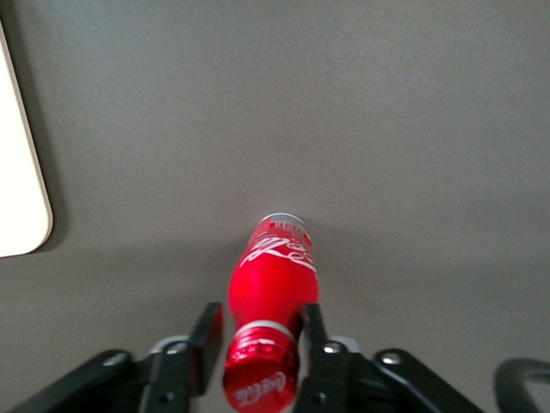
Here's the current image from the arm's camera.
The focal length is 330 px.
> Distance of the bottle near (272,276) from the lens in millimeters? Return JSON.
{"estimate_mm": 157}
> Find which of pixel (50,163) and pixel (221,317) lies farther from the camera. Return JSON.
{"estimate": "pixel (50,163)"}
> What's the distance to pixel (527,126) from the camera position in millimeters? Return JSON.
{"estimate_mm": 275}
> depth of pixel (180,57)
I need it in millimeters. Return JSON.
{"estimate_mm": 269}
